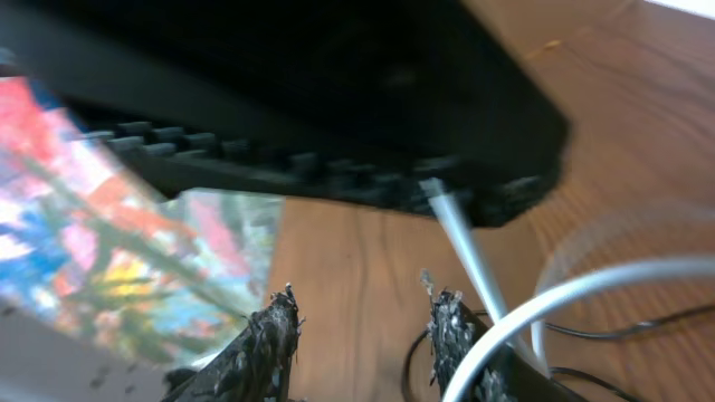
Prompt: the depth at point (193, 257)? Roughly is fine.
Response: 1054 mm

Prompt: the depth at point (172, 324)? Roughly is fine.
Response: 1271 mm

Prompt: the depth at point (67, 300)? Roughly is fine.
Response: 1183 mm

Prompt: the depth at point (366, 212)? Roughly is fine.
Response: 656 mm

